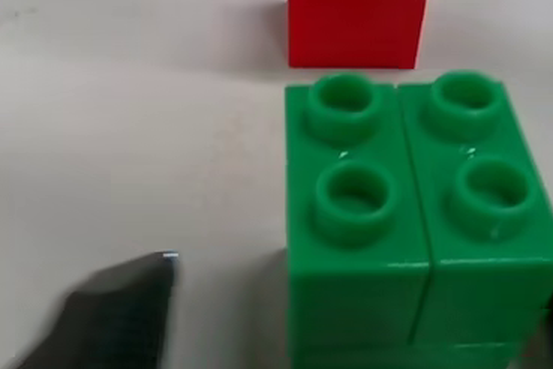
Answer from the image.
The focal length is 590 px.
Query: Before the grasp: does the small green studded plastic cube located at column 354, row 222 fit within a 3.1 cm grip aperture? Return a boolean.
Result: True
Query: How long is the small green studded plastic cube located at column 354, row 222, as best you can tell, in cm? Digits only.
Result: 3.7
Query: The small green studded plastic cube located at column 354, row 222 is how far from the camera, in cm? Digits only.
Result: 6.4
